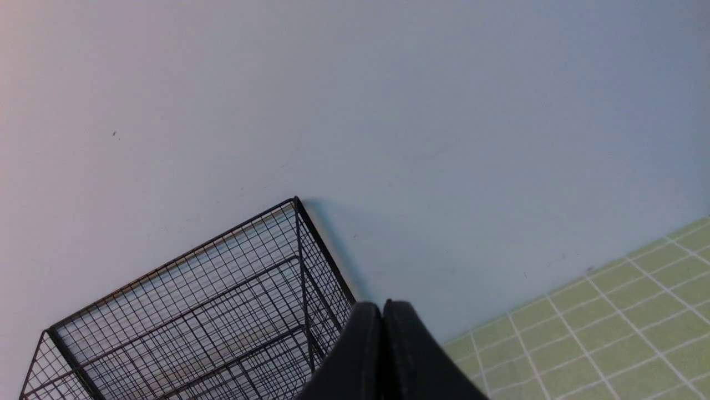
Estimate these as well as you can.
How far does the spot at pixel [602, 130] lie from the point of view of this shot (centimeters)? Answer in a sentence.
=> The distance from the camera to the spot at pixel [602, 130] is 53.6 centimeters.
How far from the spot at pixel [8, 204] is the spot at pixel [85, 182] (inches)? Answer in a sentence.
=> The straight-line distance between the spot at pixel [85, 182] and the spot at pixel [8, 204] is 3.9 inches.
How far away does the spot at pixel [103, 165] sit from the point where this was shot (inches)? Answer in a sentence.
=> The spot at pixel [103, 165] is at a depth of 22.2 inches.
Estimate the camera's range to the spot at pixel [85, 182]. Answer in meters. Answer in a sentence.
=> The estimated depth of the spot at pixel [85, 182] from the camera is 0.571 meters.
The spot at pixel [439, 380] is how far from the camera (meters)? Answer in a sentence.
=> The spot at pixel [439, 380] lies at roughly 0.081 meters from the camera.
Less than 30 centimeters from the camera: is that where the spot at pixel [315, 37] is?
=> no
